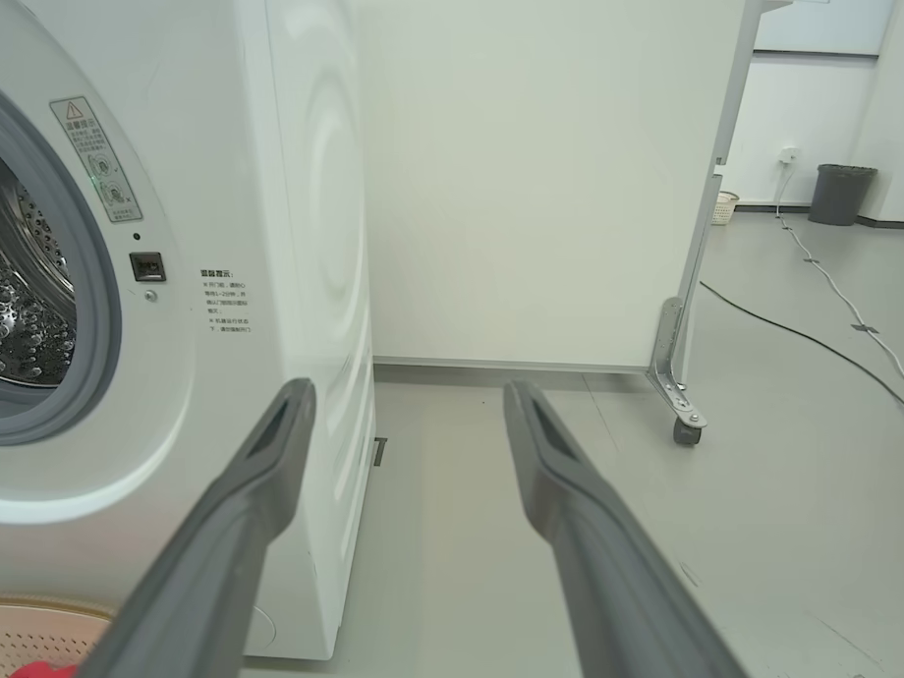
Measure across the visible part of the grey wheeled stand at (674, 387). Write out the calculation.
Physical size ~ 25.5 cm
Edge pixels: (661, 315), (685, 445)
Size in pixels = sqrt((685 - 661)**2 + (445 - 315)**2) = 132 px
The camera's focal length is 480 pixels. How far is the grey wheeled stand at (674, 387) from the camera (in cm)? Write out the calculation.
Distance from the camera = focal length * physical size / size in pixels = 480 * 25.5 / 132 = 92.7 cm
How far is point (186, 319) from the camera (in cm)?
33.0
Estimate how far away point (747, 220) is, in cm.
244.1
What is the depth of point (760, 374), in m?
1.122
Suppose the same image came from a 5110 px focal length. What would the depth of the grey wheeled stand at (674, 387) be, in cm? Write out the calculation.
Distance from the camera = focal length * physical size / size in pixels = 5110 * 25.5 / 132 = 987.2 cm
